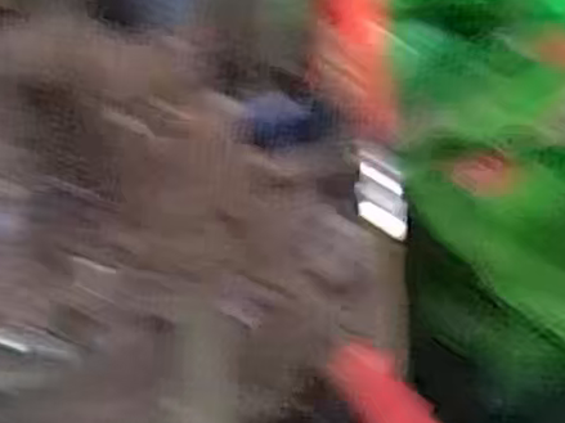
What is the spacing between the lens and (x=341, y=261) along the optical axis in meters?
0.539

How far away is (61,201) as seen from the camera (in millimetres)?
509

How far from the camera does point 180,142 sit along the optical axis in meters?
0.452

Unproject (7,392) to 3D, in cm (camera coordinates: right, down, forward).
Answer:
(-17.5, 11.5, 50.1)

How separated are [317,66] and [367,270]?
135mm

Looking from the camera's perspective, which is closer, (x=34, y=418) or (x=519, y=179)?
(x=34, y=418)

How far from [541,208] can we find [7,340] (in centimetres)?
54.5

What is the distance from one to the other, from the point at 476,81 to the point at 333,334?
555 mm

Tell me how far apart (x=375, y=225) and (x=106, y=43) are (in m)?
0.207

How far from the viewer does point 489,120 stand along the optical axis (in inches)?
36.64

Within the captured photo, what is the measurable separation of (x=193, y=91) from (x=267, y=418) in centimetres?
20.8

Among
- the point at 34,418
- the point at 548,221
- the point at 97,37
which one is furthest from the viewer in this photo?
the point at 548,221

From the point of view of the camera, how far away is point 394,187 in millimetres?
528

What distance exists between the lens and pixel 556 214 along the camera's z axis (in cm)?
82.5

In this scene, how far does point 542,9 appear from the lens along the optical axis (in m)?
1.087

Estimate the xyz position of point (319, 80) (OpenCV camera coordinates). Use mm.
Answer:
(22, -83, 547)

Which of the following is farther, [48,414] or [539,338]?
[539,338]

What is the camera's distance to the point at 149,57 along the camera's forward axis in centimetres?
43.2

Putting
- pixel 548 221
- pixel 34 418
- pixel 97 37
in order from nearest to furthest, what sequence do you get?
1. pixel 97 37
2. pixel 34 418
3. pixel 548 221

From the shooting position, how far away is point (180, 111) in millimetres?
445

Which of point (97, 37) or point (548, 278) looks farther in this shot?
point (548, 278)

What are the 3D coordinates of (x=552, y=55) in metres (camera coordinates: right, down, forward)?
(0.292, -0.167, 0.976)

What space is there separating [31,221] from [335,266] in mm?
196
